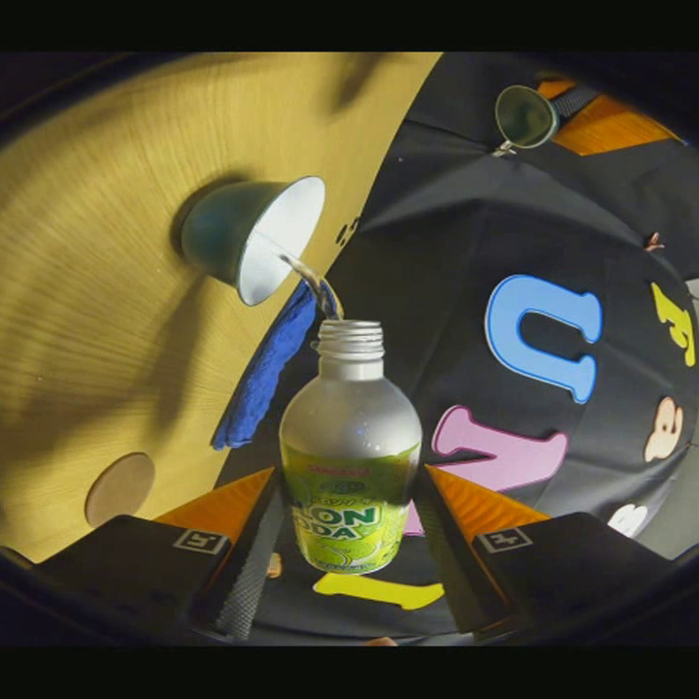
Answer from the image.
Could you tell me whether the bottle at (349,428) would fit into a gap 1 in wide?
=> no
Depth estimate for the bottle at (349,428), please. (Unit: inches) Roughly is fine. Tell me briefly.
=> The estimated depth of the bottle at (349,428) from the camera is 4 in.
